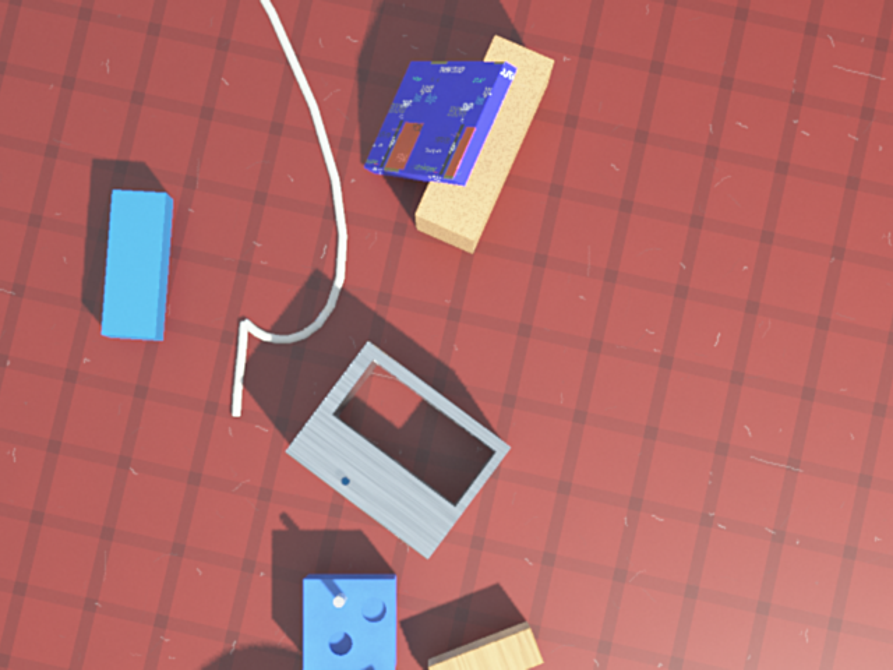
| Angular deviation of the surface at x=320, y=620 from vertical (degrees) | 90 |
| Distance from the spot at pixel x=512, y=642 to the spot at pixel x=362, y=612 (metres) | 0.104 |
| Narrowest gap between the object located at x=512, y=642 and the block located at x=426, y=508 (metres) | 0.069 |
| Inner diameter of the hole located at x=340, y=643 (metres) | 0.016 |
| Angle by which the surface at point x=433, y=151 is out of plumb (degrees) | 30 |
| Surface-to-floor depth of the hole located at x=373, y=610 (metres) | 0.004 |
